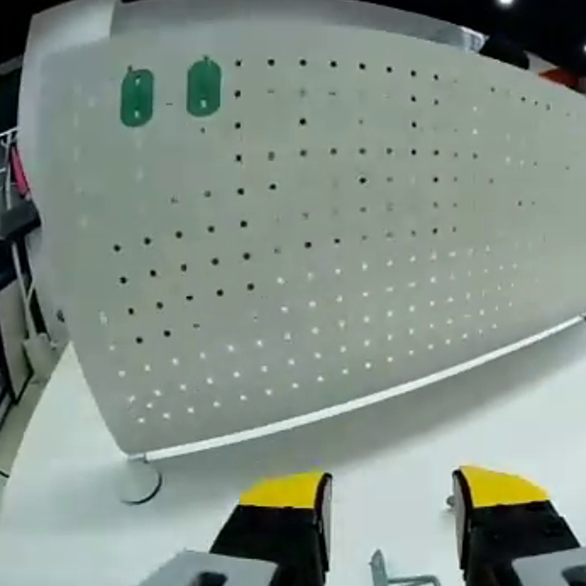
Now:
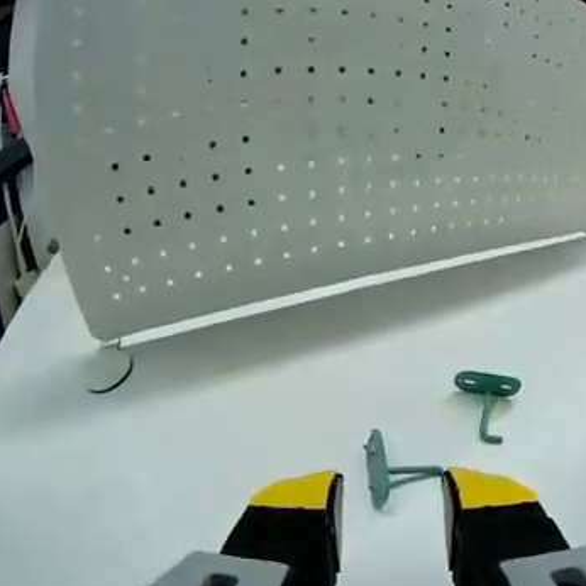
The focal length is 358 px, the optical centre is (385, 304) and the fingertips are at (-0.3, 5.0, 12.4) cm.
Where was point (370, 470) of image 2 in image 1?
[374, 581]
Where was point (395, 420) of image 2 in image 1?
[396, 538]
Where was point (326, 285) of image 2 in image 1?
[335, 404]
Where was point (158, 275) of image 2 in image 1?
[179, 404]
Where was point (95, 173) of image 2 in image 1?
[105, 292]
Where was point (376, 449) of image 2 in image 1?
[379, 565]
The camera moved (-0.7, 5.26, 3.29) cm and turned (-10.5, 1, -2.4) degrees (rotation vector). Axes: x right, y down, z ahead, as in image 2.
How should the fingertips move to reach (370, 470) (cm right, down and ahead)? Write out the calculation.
Match in image 1: (374, 581)
Lens distortion: too large to triangulate
Depth: about 16.8 cm
Right of the camera: about -0.7 cm
Down from the camera: about 8.4 cm
Offset = (right, down, depth) - fingertips = (-0.7, 8.4, 16.8) - (-0.3, 5.0, 12.4) = (-0.4, 3.4, 4.4) cm
Between the fingers? no
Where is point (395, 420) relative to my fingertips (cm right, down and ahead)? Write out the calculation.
Match in image 1: (396, 538)
Lens distortion: too large to triangulate
Depth: about 21.6 cm
Right of the camera: about 0.6 cm
Down from the camera: about 7.3 cm
Offset = (right, down, depth) - fingertips = (0.6, 7.3, 21.6) - (-0.3, 5.0, 12.4) = (0.9, 2.3, 9.2) cm
Between the fingers? no
